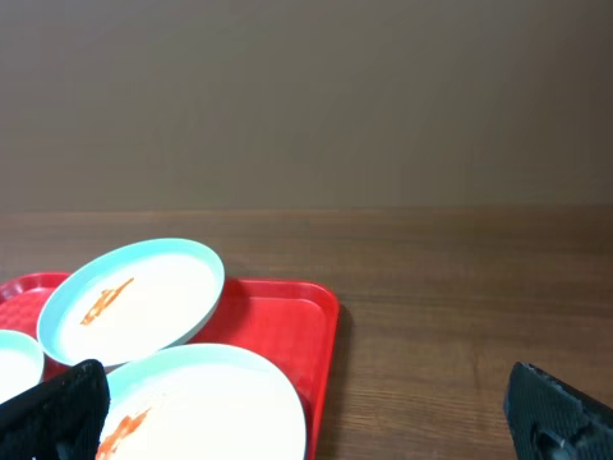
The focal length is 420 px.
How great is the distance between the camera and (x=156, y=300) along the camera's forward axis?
0.435 metres

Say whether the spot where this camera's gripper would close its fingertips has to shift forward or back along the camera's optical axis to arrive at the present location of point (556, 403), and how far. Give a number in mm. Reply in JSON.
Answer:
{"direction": "back", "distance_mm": 18}

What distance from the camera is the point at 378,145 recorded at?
0.569 m

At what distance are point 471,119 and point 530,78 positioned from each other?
7.9 cm

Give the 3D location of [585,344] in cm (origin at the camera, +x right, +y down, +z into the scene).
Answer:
(23.4, 9.6, 34.4)

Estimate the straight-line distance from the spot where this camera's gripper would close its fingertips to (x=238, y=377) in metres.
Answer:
0.256

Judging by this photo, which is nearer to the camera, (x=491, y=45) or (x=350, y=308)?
(x=350, y=308)

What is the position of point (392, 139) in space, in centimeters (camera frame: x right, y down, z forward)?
(11.7, -12.2, 56.2)

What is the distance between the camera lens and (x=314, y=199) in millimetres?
624

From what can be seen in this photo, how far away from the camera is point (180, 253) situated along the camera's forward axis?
48.6cm

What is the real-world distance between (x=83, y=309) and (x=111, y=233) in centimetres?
22.0

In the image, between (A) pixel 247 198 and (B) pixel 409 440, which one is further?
(A) pixel 247 198

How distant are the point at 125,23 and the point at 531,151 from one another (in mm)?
563

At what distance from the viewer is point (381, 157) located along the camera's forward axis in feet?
1.892

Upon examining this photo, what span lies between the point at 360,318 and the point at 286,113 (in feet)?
1.013

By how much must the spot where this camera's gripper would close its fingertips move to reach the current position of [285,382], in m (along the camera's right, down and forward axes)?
(-0.015, 0.079, 0.213)

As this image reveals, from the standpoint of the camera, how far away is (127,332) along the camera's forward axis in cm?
39.9

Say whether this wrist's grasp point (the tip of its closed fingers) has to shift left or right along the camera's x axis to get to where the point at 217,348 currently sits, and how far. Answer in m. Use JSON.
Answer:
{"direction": "left", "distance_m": 0.073}

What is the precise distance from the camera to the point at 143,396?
0.327 metres

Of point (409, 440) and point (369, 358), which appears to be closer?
point (409, 440)

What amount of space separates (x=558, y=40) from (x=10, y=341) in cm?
66.2

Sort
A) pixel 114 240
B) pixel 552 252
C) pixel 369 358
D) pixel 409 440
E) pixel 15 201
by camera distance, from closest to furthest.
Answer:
pixel 409 440
pixel 369 358
pixel 552 252
pixel 114 240
pixel 15 201

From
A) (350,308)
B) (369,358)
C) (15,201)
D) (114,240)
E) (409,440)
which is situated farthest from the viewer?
(15,201)

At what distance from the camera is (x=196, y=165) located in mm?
630

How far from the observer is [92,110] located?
0.615 m

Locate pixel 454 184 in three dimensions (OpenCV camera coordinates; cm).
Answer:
(20.6, -6.3, 57.7)

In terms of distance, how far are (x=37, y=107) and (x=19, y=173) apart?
0.432 ft
